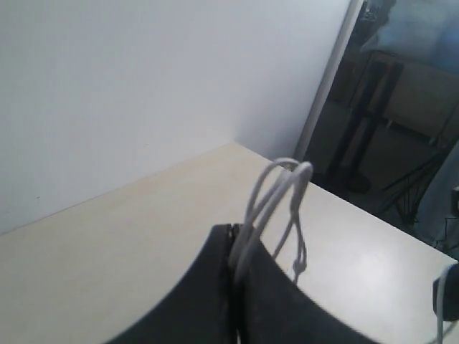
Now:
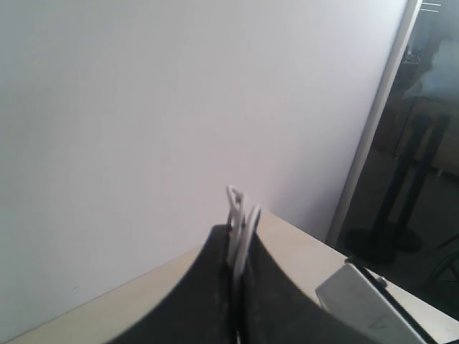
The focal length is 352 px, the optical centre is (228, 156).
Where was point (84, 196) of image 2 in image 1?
[43, 96]
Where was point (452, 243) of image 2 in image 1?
[396, 185]
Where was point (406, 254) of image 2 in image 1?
[355, 196]
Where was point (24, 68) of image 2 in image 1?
out of view
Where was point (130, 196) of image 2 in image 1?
[93, 104]
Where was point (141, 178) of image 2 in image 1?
[104, 85]
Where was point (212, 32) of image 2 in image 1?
out of view
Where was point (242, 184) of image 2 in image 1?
[208, 109]
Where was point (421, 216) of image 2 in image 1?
[370, 162]
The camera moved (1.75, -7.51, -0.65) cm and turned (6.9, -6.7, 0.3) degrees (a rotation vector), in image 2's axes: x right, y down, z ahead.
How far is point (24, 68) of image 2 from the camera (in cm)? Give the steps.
Match in image 1: out of view, so can't triangulate
Depth by eye ~ 38.3 cm
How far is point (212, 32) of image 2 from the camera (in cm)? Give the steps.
Match in image 1: out of view, so can't triangulate
Depth by eye ~ 56.4 cm
